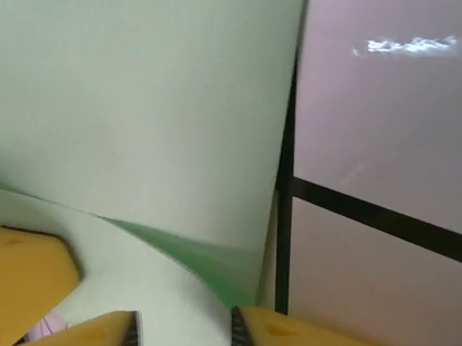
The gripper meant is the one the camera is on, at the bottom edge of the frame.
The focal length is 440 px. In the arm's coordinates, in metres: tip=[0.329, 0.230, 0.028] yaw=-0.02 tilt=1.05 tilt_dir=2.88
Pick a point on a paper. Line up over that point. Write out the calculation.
Paper: at (122, 64)
Spot straight below the gripper: (251, 308)
Gap right in the image: about -0.025 m
Gap up in the image: about 0.055 m
Image right, in the arm's axes = (cos(yaw), sin(yaw)) = (cos(-0.02), sin(-0.02)) = (1.000, -0.020)
Image up, in the arm's axes = (-sin(yaw), cos(yaw)) = (0.020, 1.000)
Move = gap right * image right + gap up * image up = -0.025 * (1.000, -0.020) + 0.055 * (0.020, 1.000) = (-0.024, 0.056) m
Goal = tip + move = (0.329, 0.230) + (-0.024, 0.056) = (0.305, 0.286) m
Distance to move = sqrt((-0.024)^2 + 0.056^2) = 0.061 m
Lined up to begin with (within 0.02 m)? 0.061 >= 0.02, so no
